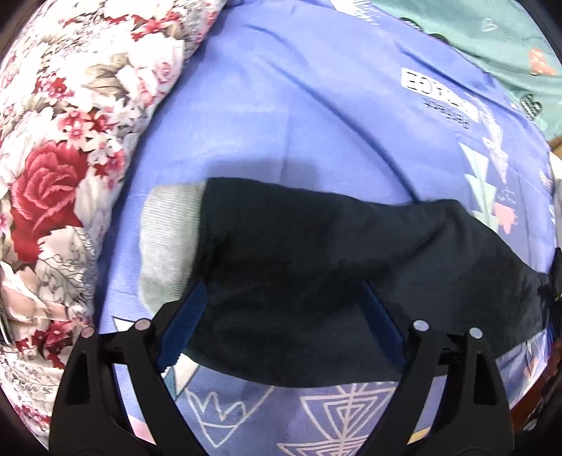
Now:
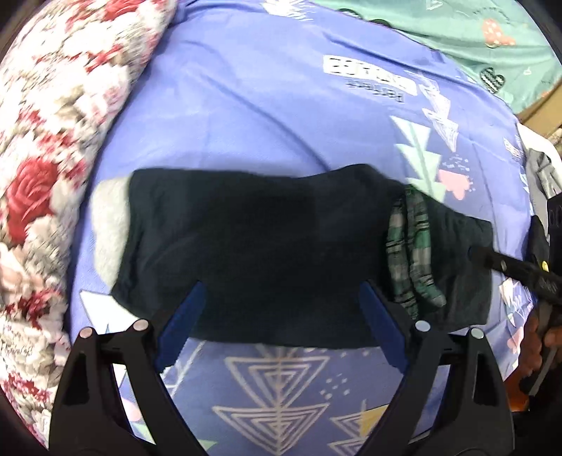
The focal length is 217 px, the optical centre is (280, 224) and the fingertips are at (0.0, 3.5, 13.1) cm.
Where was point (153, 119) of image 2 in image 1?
[213, 109]
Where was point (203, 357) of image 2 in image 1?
[275, 399]
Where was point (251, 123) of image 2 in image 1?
[336, 132]
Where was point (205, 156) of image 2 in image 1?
[286, 165]
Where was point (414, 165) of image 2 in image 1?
[477, 197]
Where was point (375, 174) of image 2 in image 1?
[463, 213]
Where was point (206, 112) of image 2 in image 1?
[285, 110]
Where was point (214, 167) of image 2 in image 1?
[300, 181]
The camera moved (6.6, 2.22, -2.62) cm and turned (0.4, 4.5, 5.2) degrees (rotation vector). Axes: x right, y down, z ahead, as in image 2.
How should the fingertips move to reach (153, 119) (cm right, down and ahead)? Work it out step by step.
Match in image 1: (213, 109)
Lens distortion: too large to triangulate
Depth: about 21.1 cm
Right of the camera: about -15.8 cm
Down from the camera: about -13.0 cm
Offset = (right, down, depth) - fingertips = (-15.8, -13.0, 21.1) - (0.0, 3.5, 13.1) = (-15.8, -16.5, 8.0) cm
Would the fingertips close on that exact spot? no
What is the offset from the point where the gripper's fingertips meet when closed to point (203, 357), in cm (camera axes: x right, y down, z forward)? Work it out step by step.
Match in image 1: (275, 399)
Lens distortion: too large to triangulate
Depth: about 15.5 cm
Right of the camera: about -6.8 cm
Down from the camera: about 11.7 cm
Offset = (right, down, depth) - fingertips = (-6.8, 11.7, 15.5) - (0.0, 3.5, 13.1) = (-6.8, 8.2, 2.4) cm
Would the fingertips close on that exact spot? no
